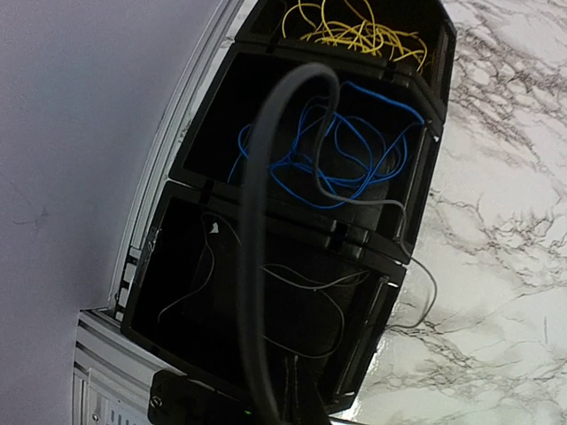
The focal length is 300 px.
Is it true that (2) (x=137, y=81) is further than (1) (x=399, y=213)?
Yes

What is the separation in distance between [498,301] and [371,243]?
0.526 feet

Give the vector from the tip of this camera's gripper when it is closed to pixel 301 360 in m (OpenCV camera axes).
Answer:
(0.010, 0.069, 0.144)

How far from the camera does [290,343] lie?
24.1cm

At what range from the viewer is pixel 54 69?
18.2 centimetres

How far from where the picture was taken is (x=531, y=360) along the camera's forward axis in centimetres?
20.2

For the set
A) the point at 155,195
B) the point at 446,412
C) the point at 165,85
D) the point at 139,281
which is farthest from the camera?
the point at 165,85

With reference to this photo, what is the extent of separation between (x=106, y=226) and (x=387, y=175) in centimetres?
30.4

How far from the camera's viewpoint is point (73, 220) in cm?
25.3

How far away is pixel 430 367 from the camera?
0.723ft

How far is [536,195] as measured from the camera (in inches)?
8.85

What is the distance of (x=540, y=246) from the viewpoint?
0.22 metres

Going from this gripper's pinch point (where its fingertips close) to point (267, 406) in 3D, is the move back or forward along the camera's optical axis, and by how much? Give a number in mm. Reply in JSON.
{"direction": "back", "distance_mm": 28}

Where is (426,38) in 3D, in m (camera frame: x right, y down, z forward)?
(0.137, -0.179, 0.240)

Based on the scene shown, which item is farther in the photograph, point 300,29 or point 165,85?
point 165,85

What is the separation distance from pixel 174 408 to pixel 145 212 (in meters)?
0.21

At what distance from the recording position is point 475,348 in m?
0.22

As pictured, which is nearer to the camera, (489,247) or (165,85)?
(489,247)

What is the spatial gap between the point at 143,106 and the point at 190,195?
0.652ft

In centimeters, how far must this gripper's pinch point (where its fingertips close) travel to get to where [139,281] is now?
14.4

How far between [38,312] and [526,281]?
1.576ft

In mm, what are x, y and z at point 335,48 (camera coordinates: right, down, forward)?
(33, -123, 191)

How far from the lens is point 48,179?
8.36 inches

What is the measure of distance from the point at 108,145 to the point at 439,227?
0.34 metres

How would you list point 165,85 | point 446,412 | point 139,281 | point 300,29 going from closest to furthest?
1. point 139,281
2. point 446,412
3. point 300,29
4. point 165,85

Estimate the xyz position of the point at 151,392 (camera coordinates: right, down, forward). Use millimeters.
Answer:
(-142, 179, 250)

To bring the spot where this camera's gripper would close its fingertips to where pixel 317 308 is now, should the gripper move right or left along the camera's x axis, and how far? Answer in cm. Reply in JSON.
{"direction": "right", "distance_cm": 2.3}
